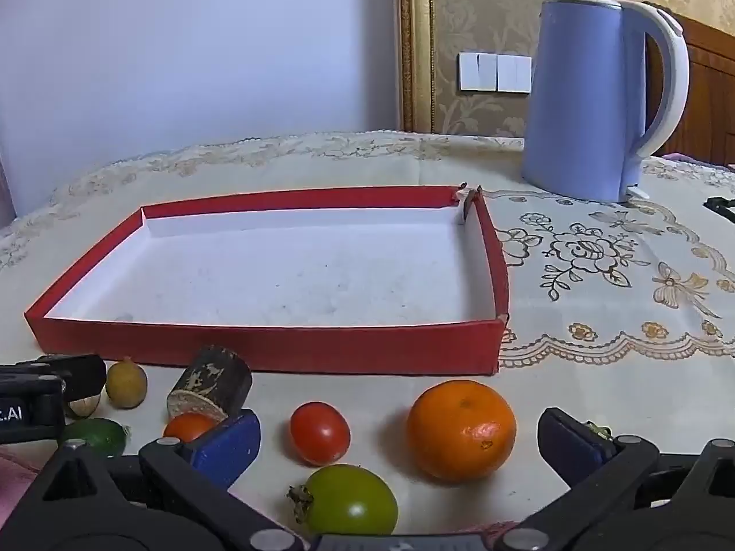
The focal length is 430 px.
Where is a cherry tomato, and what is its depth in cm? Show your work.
Pixel: (319, 431)
Opposite edges: (294, 445), (345, 420)
Apparent size = sqrt((345 - 294)^2 + (445 - 420)^2) = 57 px
Real size ≈ 2.4 cm
Depth = focal length * real size / apparent size = 430 * 2.4 / 57 = 18.1 cm
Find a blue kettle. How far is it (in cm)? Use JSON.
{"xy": [588, 142], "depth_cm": 40.8}
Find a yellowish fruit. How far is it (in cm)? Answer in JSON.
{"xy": [127, 379], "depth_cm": 19.5}
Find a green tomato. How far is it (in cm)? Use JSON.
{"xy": [345, 499], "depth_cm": 13.4}
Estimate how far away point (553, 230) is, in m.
0.371
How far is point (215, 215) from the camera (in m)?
0.371
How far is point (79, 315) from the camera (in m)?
0.273
